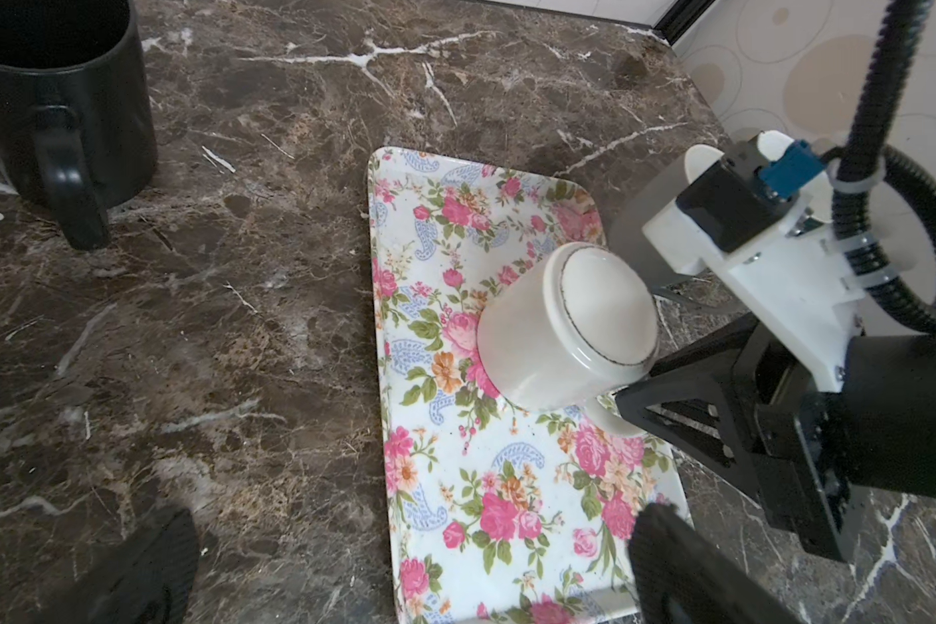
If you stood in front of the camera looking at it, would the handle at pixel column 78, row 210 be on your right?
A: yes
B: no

A

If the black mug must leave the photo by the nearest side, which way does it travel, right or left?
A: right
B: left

B

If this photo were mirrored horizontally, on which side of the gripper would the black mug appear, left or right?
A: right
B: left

A

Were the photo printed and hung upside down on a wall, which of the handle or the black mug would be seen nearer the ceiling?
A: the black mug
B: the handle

B

